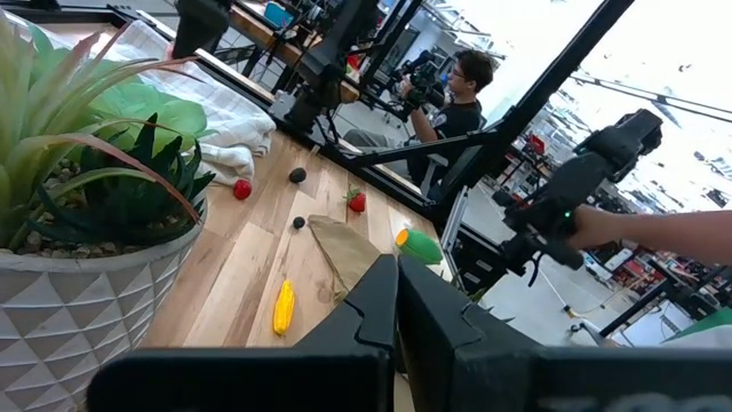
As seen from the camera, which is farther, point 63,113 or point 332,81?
point 332,81

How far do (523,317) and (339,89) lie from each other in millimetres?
3118

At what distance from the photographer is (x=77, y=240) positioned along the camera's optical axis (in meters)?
0.135

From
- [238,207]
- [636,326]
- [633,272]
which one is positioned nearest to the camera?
[238,207]

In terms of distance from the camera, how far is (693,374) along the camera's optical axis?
0.117ft

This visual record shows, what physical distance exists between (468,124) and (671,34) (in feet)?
8.736

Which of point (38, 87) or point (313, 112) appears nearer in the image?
point (38, 87)

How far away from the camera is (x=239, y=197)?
455 millimetres

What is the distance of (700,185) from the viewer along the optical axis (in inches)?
130.86

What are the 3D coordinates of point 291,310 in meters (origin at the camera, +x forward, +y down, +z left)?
(0.348, 0.095, 0.073)

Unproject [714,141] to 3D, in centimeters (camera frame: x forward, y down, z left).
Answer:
(326.2, -60.4, -307.7)

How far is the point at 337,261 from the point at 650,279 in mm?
4500

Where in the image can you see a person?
[460,101]

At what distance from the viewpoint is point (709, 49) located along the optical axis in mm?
3165

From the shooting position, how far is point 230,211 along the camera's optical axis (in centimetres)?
42.6

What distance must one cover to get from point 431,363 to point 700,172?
14.602ft

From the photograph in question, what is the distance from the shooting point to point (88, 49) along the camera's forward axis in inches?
5.59

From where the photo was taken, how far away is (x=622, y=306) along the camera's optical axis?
3.888 m
